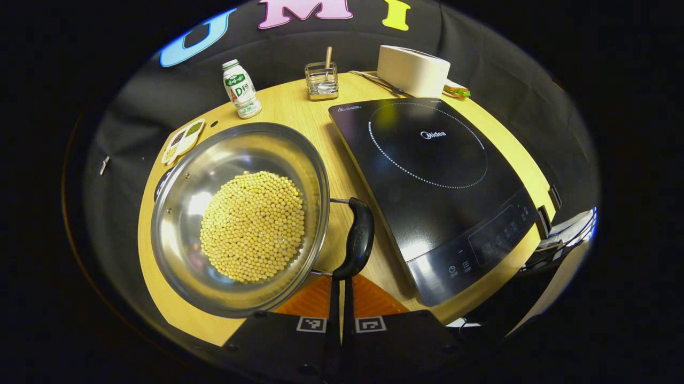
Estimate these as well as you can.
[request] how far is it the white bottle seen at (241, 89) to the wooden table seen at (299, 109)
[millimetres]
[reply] 161
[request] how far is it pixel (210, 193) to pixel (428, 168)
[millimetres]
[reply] 319
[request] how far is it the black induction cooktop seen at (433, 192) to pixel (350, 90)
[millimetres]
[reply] 394
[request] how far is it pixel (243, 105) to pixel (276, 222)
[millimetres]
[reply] 349
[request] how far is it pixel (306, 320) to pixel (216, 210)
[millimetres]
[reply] 228
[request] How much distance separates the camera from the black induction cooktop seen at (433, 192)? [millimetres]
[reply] 173
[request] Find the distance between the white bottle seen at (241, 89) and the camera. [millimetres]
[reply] 271
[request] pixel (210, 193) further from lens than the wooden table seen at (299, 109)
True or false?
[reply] false
